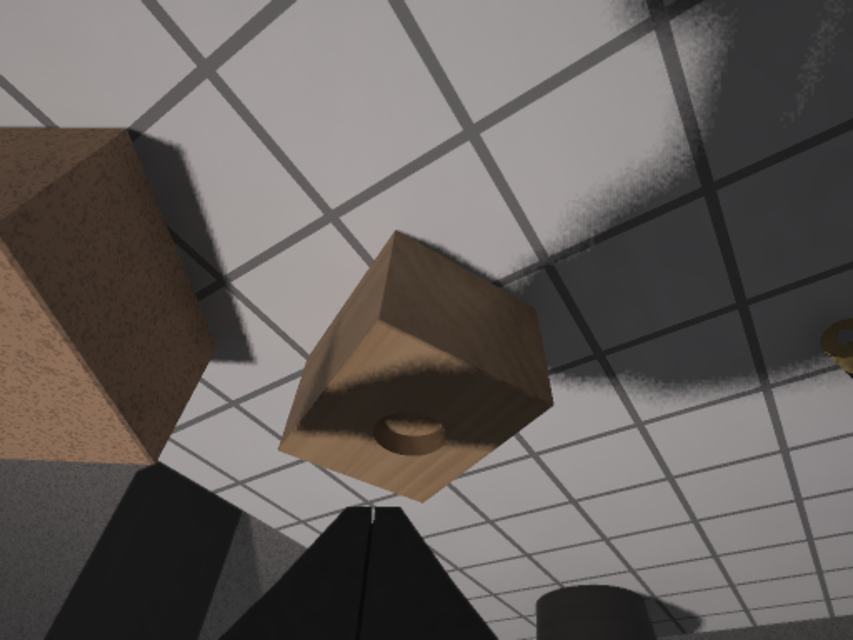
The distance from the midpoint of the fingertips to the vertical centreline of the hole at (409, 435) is 0.9 cm.
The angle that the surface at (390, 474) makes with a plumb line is 90°.
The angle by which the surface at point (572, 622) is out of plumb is 5°.
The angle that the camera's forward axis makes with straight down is 42°.
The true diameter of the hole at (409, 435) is 2.2 cm.
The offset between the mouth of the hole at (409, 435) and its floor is 0.7 cm.
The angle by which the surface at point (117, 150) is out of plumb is 0°.
